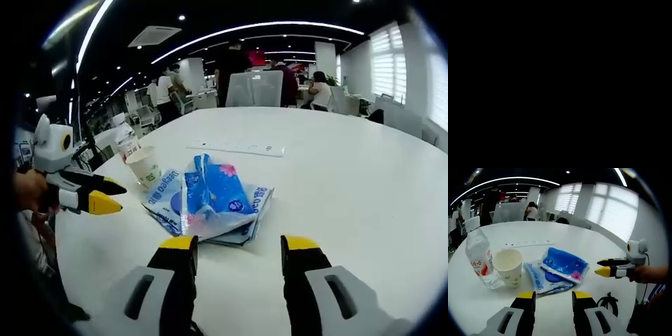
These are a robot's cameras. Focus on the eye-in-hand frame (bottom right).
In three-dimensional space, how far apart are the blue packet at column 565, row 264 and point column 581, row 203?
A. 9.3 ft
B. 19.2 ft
A
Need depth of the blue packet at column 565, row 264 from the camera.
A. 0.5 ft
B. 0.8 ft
B
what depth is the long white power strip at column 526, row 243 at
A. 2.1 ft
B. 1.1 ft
B
